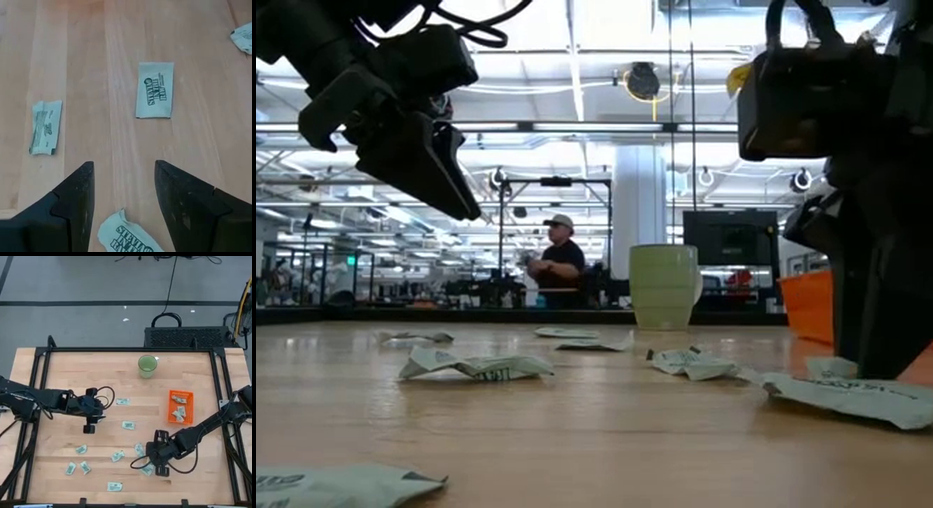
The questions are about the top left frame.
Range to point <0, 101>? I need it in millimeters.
It's 247 mm away.

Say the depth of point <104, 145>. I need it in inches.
Point <104, 145> sits about 8.4 in away.

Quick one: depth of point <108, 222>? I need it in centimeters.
Estimated at 18.6 cm.

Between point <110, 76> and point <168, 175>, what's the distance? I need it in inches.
The distance is about 6.8 in.

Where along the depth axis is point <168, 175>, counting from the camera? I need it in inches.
3.5 in or so.

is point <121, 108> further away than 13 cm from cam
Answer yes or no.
yes

